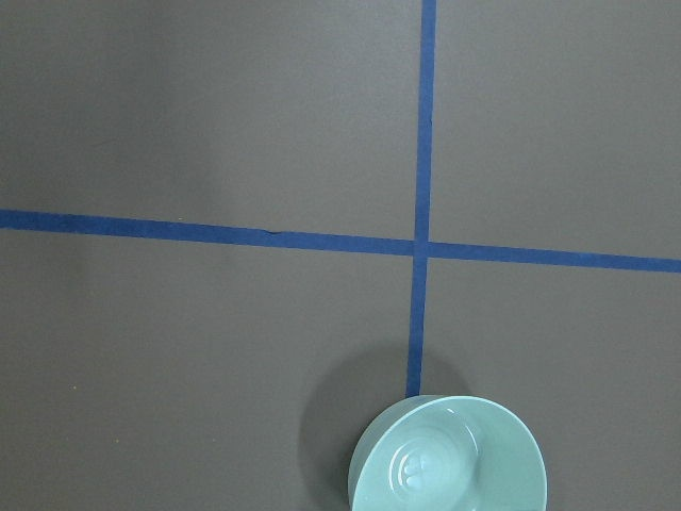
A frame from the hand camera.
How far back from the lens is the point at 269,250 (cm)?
About 29.2 cm.
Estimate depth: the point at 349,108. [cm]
About 30.4 cm.
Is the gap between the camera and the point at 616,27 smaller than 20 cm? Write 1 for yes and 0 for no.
0
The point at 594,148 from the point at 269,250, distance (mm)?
About 241 mm.
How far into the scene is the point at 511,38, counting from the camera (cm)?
About 33.3 cm.
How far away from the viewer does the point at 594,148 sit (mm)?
About 351 mm.
